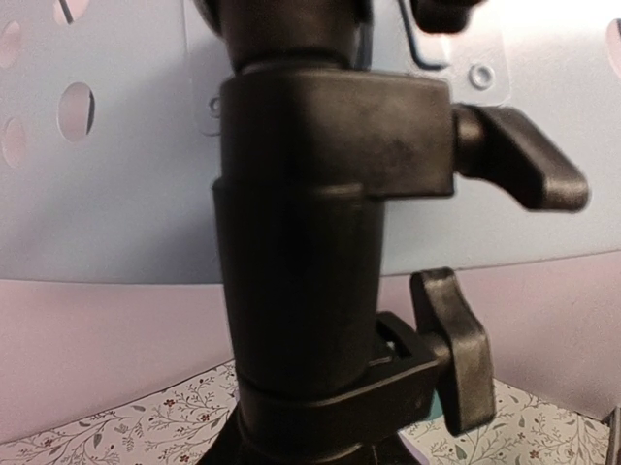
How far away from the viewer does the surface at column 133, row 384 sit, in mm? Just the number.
494

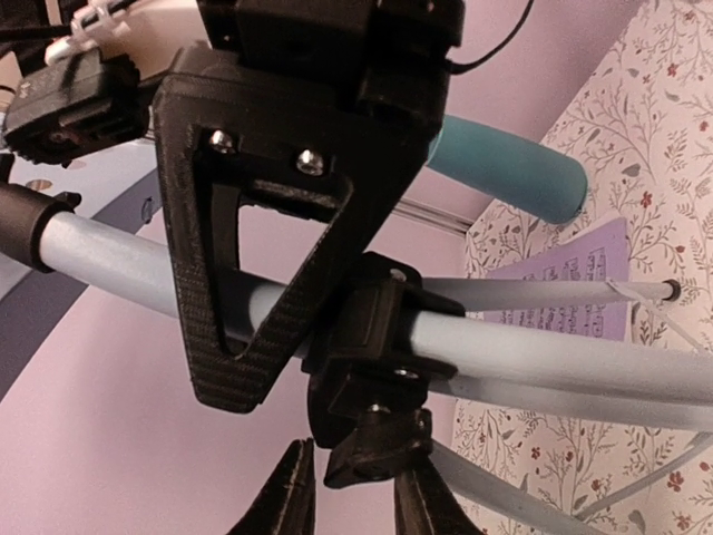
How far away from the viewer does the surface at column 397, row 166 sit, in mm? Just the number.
80

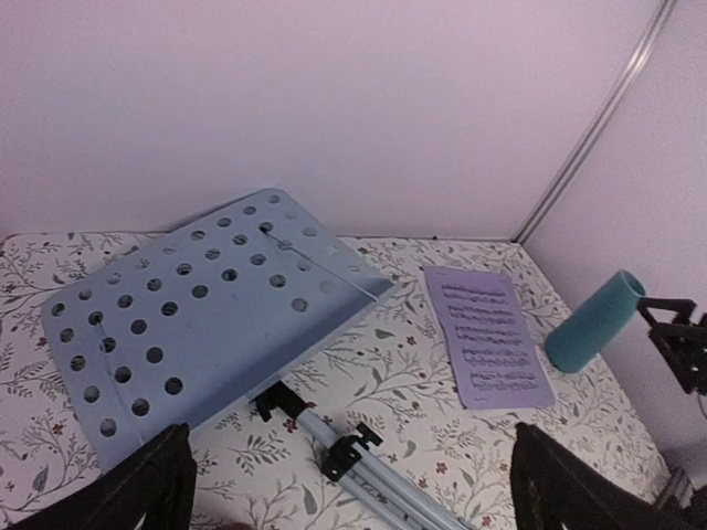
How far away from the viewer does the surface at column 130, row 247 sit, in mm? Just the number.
493

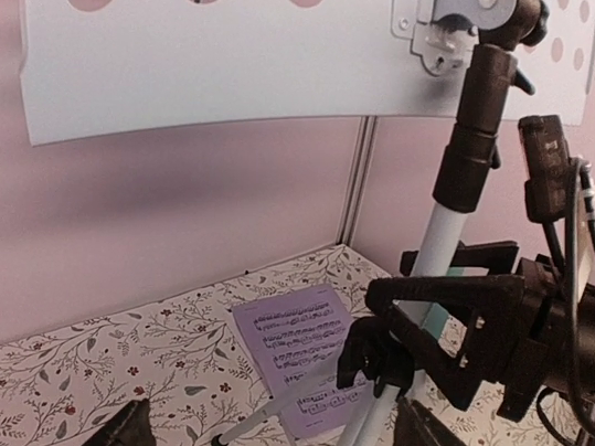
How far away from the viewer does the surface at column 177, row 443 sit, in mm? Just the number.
410

